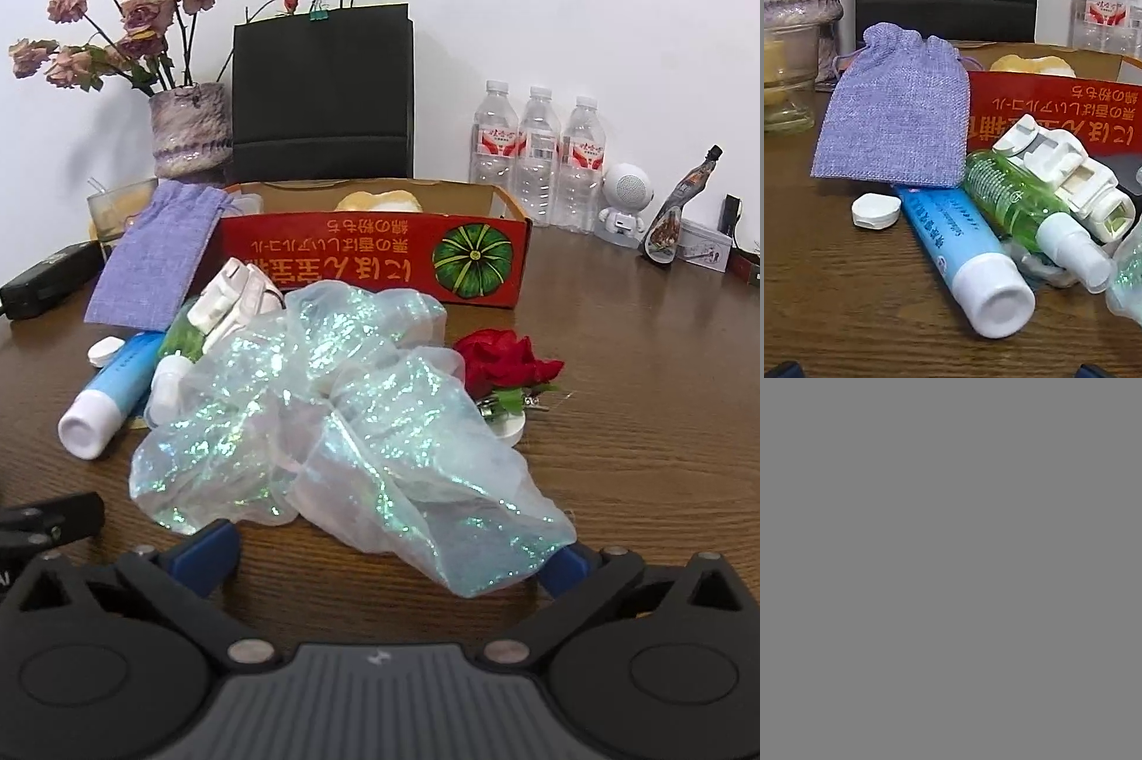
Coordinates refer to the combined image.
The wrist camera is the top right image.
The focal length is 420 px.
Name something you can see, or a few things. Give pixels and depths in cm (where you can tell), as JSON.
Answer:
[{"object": "glass", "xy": [776, 78]}, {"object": "green spray bottle", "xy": [1023, 202], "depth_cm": 21.4}]

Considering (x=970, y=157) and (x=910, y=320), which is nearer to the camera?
(x=910, y=320)

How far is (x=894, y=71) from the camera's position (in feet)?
0.933

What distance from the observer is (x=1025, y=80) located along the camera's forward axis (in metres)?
0.314

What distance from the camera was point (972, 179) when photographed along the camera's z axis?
254 millimetres

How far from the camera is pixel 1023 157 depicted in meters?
0.242

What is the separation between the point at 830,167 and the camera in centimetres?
26.0

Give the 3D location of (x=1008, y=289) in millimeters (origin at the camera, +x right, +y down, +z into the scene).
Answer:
(21, 38, 156)

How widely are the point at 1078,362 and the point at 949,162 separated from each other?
14.7 cm

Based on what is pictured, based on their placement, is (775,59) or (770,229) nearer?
(770,229)

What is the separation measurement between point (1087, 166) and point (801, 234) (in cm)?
16.6

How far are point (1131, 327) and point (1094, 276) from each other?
33mm

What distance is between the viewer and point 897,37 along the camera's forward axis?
0.308 metres

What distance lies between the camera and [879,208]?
9.39 inches

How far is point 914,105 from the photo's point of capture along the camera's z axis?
0.896 ft

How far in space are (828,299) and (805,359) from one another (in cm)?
3.7

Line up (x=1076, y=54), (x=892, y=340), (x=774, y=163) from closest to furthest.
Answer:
(x=892, y=340) < (x=774, y=163) < (x=1076, y=54)

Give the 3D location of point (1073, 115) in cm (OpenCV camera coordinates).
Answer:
(9.7, -6.2, 33.0)
